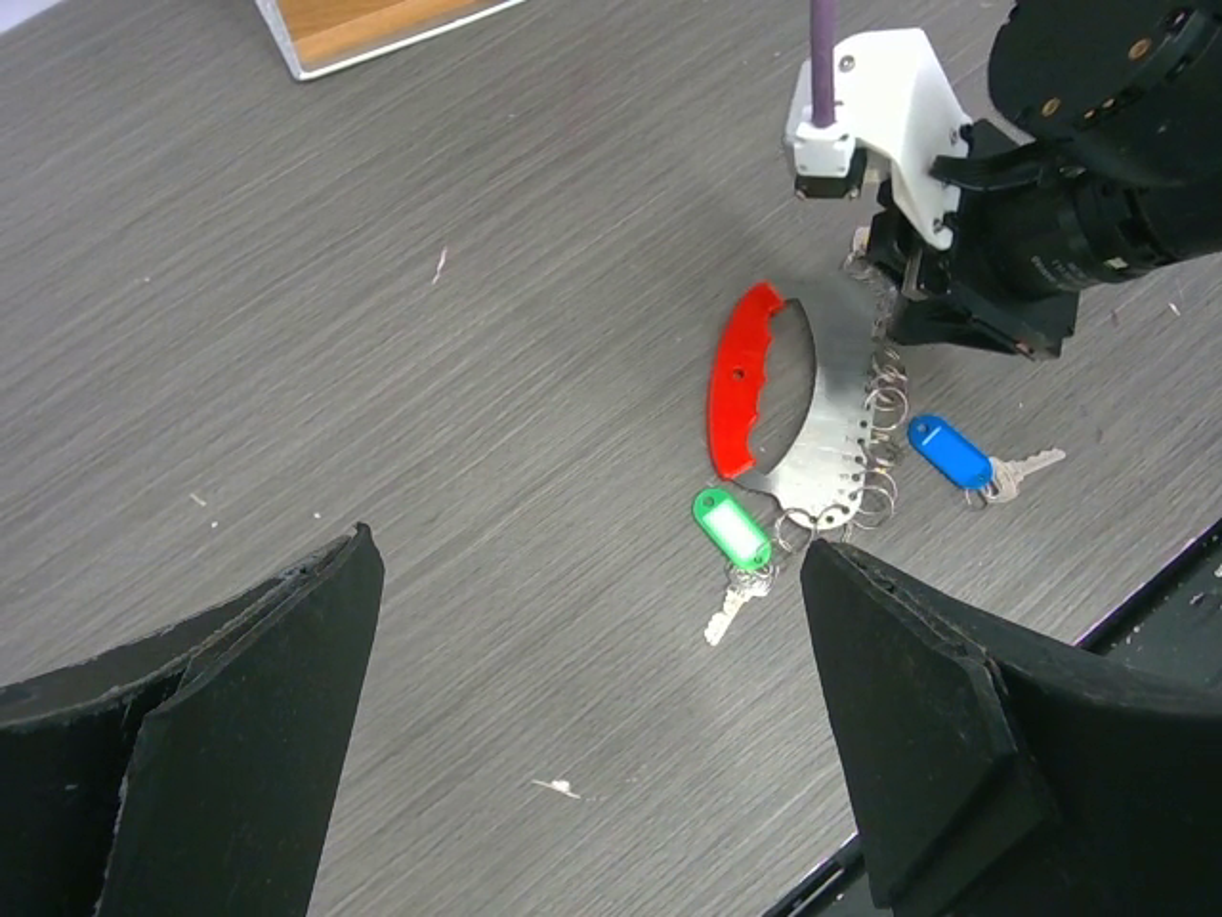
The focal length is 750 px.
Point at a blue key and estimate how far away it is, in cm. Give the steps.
Pixel: (948, 449)
Endpoints: (913, 421), (987, 484)
Apparent size = √((987 - 913)² + (484 - 421)²) = 97 px
True size ≈ 5.0 cm
Depth = focal length × true size / apparent size = 750 × 5.0 / 97 = 38.7 cm
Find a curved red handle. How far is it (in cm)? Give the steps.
Pixel: (739, 367)
Endpoints: (713, 375), (764, 384)
Apparent size = √((764 - 713)² + (384 - 375)²) = 52 px
True size ≈ 2.8 cm
Depth = focal length × true size / apparent size = 750 × 2.8 / 52 = 40.4 cm
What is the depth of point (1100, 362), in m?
0.41
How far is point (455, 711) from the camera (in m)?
0.37
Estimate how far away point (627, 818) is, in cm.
35.3
